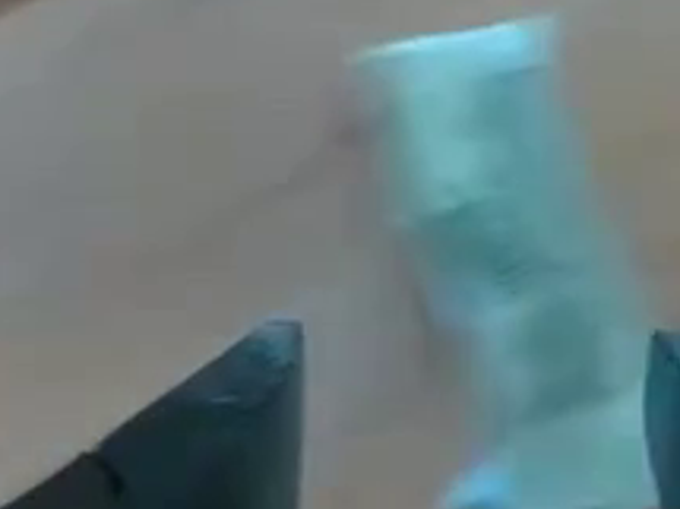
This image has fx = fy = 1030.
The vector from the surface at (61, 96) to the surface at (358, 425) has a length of 56 mm.
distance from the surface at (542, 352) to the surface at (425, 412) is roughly 18 mm
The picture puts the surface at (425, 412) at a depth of 138 mm.
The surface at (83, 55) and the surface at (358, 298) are 45 mm apart.
